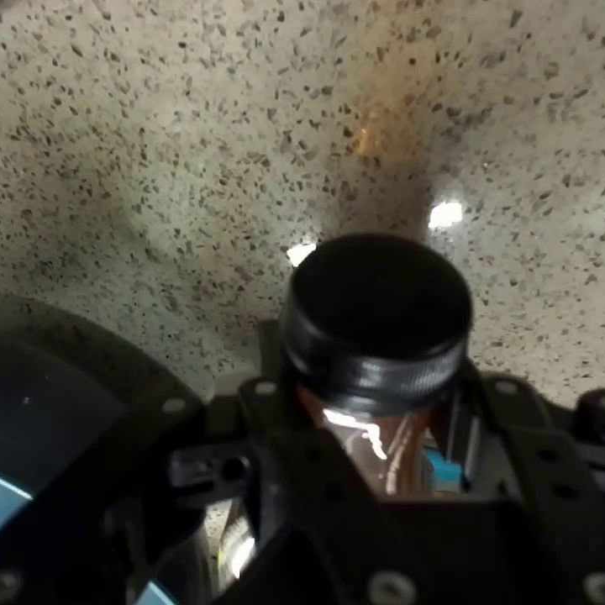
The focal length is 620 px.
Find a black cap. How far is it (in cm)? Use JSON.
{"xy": [376, 318], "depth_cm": 13.1}
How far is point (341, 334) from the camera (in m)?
0.13
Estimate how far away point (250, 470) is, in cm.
11.6
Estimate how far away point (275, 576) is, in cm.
8.2
